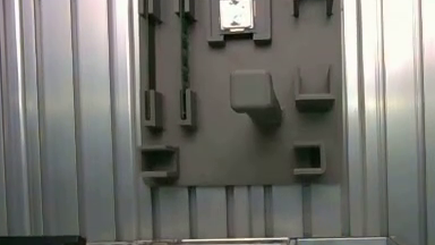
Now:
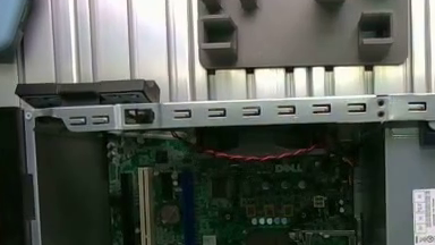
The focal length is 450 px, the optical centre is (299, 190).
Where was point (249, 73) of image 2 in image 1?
[191, 190]
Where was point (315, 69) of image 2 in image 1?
[254, 188]
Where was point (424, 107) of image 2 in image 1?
out of view
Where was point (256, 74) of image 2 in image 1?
[197, 192]
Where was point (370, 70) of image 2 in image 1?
[308, 188]
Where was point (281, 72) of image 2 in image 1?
[221, 190]
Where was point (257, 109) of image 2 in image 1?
out of view
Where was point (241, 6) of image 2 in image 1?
[182, 129]
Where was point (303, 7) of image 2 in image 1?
[242, 128]
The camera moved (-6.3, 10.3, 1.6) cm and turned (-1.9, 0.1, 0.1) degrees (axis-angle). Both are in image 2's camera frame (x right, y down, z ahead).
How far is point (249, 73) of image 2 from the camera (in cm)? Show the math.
In image 1: (191, 190)
Lens distortion: small
Without the rotation = (191, 190) rotated by (1.9, -0.1, -0.1) degrees = (190, 175)
Disparity in y = 175 - 73 = 102 px
Pixels from centre = 175 - 190 = -15 px
Depth = (focal length * move down - pixels from centre * move ahead) / disparity = (450 * 10.3 - (-15) * 1.6) / 102 = (4635 - (-24)) / 102 = 4659 / 102 = 45.7 cm
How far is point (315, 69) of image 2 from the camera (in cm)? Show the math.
In image 1: (254, 188)
Lens distortion: small
Without the rotation = (254, 188) rotated by (1.9, -0.1, -0.1) degrees = (253, 173)
Disparity in y = 173 - 69 = 104 px
Pixels from centre = 173 - 190 = -17 px
Depth = (focal length * move down - pixels from centre * move ahead) / disparity = (450 * 10.3 - (-17) * 1.6) / 104 = (4635 - (-27.2)) / 104 = 4662.2 / 104 = 44.8 cm
